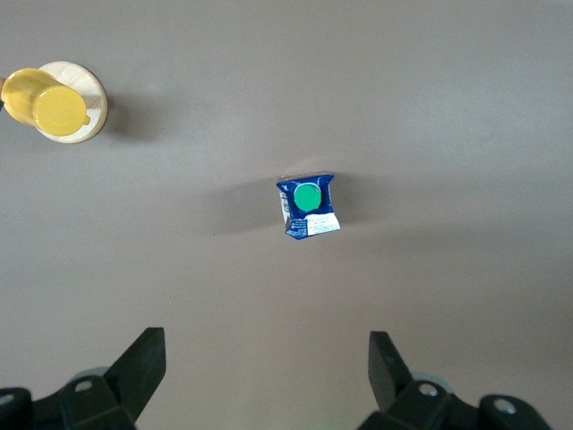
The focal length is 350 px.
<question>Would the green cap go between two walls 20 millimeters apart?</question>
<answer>No.</answer>
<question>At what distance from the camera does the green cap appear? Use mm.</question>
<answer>Approx. 405 millimeters.</answer>
